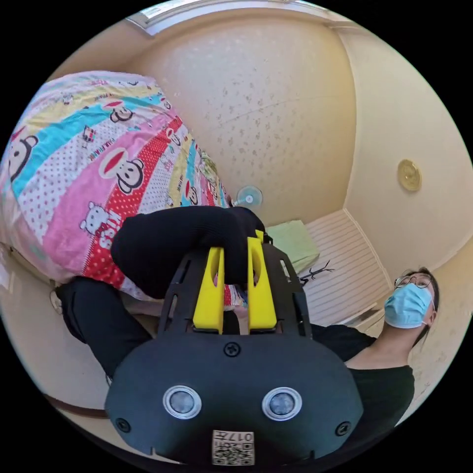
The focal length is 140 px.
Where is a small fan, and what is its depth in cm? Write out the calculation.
Pixel: (247, 196)
Edge pixels: (237, 195), (262, 195)
Span in pixels = 262 - 237 = 25 px
Physical span ≈ 33.3 cm
Depth = focal length · physical span / span in pixels = 140 · 33.3 / 25 = 186.5 cm
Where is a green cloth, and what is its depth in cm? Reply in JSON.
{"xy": [293, 239], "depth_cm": 246.7}
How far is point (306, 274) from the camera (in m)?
2.356
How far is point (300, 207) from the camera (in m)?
2.412
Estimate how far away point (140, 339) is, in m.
0.221
